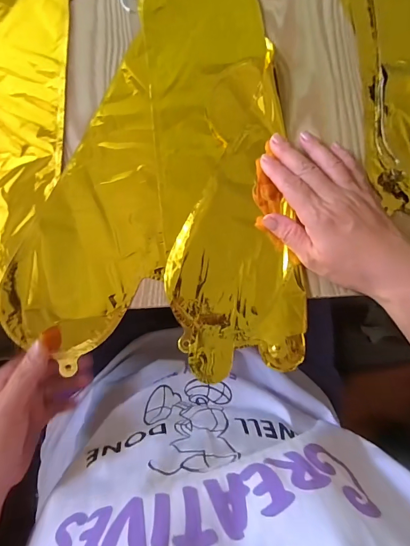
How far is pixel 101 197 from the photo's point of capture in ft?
0.992

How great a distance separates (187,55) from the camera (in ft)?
1.038

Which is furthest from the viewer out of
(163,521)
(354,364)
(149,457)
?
(354,364)

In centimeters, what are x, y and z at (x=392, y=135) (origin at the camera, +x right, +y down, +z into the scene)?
(18.5, -14.0, 34.0)

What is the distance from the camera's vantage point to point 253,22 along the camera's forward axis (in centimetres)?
32.1

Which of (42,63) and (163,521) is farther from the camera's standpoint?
(42,63)

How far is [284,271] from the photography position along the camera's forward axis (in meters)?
0.321

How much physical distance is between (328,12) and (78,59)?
0.268 meters

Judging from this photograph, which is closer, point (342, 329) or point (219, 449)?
point (219, 449)

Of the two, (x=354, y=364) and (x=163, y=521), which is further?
(x=354, y=364)

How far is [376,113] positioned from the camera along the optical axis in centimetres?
34.0

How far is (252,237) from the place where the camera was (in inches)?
12.52

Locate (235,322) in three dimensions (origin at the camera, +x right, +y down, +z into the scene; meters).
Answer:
(0.026, 0.042, 0.314)

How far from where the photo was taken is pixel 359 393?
83.2 cm

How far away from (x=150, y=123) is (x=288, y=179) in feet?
0.469

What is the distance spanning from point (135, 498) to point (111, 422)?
143 millimetres

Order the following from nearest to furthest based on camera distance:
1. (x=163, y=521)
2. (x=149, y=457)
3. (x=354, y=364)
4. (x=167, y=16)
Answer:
(x=163, y=521) → (x=149, y=457) → (x=167, y=16) → (x=354, y=364)

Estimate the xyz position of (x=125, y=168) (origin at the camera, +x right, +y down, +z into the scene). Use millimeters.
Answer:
(-77, -103, 307)

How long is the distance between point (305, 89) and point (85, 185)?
242 millimetres

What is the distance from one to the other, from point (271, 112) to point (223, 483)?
12.17 inches

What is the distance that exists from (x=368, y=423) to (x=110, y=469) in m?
0.722

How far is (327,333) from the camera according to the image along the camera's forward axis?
1.875ft

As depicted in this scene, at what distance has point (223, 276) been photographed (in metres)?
0.316
